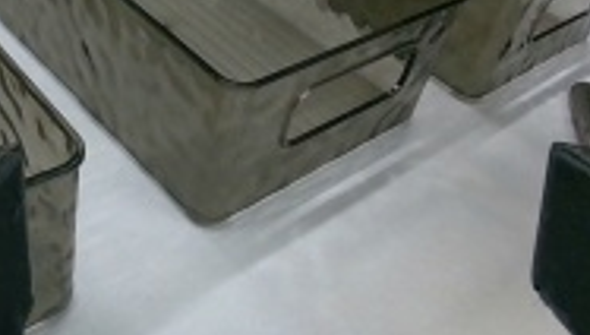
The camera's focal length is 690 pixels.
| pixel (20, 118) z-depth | 226 millimetres |
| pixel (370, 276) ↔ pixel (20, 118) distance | 153 millimetres |
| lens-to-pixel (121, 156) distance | 306 millimetres |
